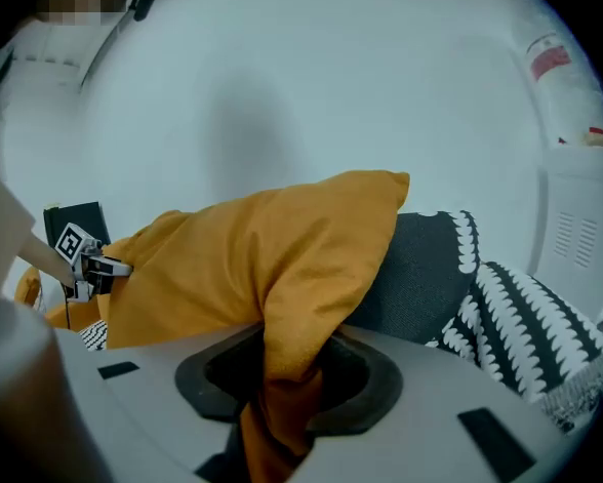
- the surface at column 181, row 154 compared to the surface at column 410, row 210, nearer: surface at column 410, row 210
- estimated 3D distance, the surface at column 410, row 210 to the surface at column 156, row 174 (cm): 77.6
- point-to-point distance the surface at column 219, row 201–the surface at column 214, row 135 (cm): 18.0
